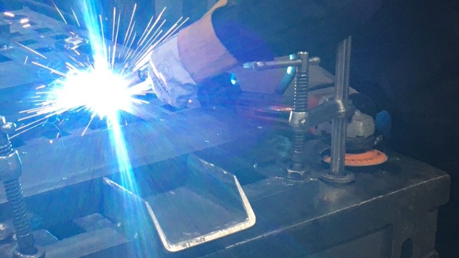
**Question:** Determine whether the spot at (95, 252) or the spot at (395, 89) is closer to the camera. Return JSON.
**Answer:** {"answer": "spot at (95, 252)"}

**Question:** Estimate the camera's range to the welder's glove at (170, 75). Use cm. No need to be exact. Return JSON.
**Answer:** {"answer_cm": 188}

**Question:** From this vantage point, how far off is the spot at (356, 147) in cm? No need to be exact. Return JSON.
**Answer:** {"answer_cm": 172}

